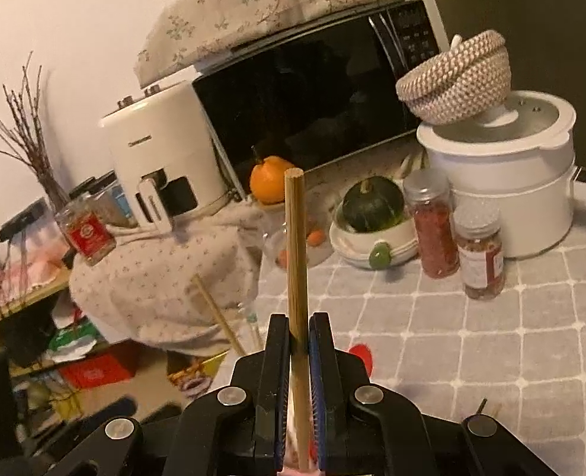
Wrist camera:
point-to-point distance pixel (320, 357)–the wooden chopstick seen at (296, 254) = 31mm
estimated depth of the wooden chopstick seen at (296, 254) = 106mm
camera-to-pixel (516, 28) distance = 532mm
